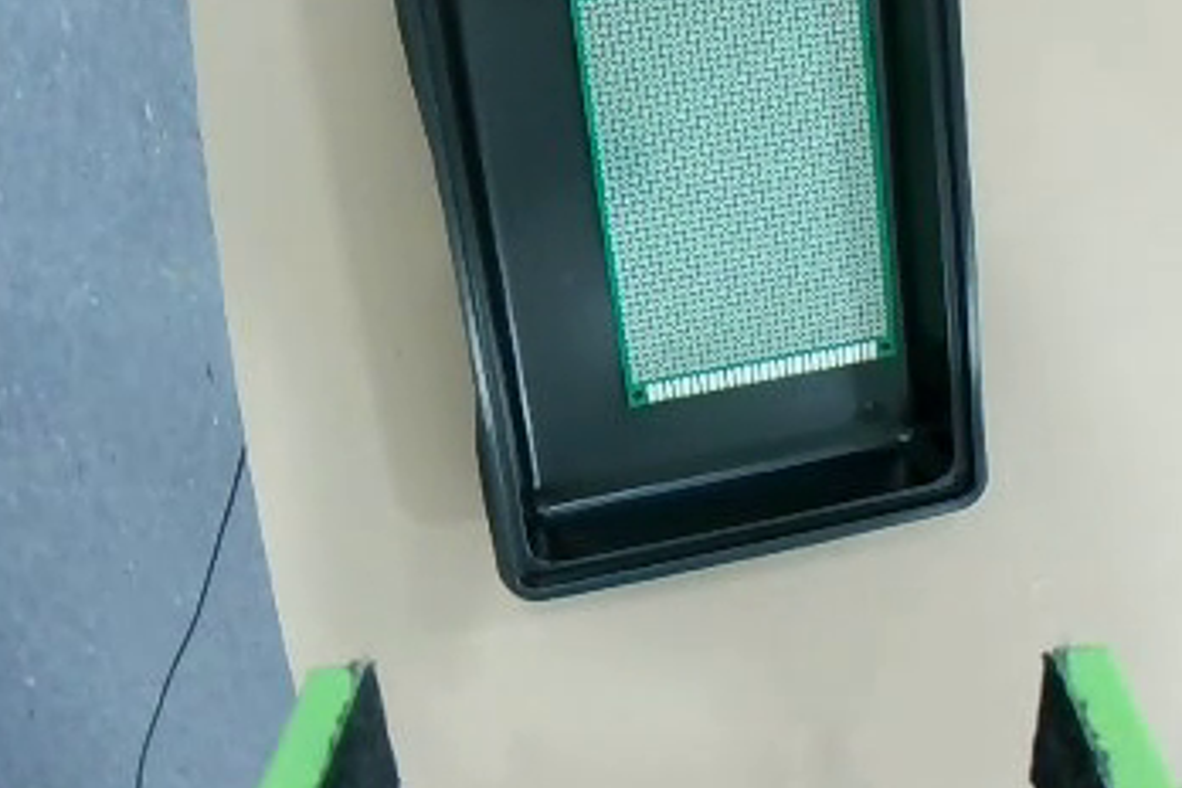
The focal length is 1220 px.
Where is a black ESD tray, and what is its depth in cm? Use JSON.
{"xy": [613, 490], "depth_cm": 34.5}
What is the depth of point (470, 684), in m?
0.35
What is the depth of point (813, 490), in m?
0.34
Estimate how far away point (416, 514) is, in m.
0.34
